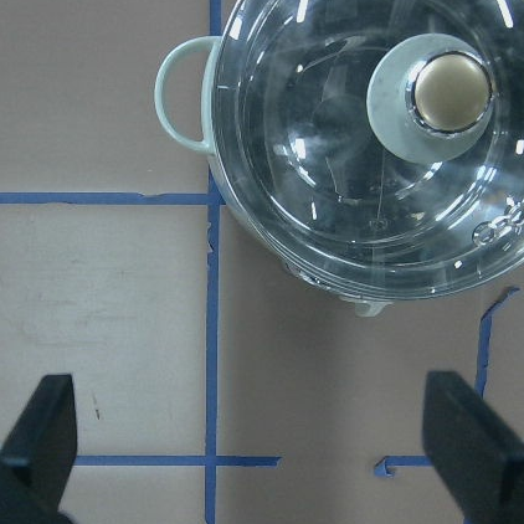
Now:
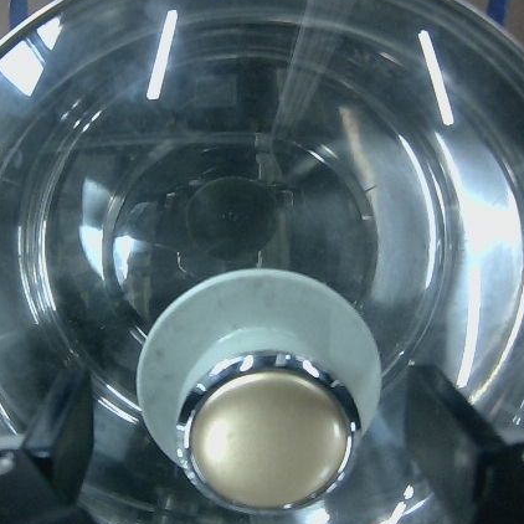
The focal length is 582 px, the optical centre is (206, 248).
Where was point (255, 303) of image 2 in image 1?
[429, 48]
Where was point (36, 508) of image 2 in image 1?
on the gripper
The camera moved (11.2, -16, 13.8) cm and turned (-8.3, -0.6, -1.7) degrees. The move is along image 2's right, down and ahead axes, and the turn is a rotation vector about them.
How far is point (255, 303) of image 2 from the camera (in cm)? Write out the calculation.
Match in image 1: (429, 48)
Lens distortion: small
Without the rotation = (429, 48) rotated by (8.3, 0.6, 1.7) degrees = (458, -46)
Disparity in y = -46 − 303 = -349 px
Pixels from centre = -46 − 248 = -294 px
Depth = (focal length × move down − pixels from centre × move ahead) / disparity = (582 × (-16) − (-294) × 13.8) / (-349) = (-9312 − (-4057.2)) / (-349) = -5254.8 / (-349) = 15.1 cm
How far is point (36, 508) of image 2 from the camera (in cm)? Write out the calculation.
Match in image 1: it moves with the camera, so can't triangulate
Depth by eye ≈ 8.8 cm
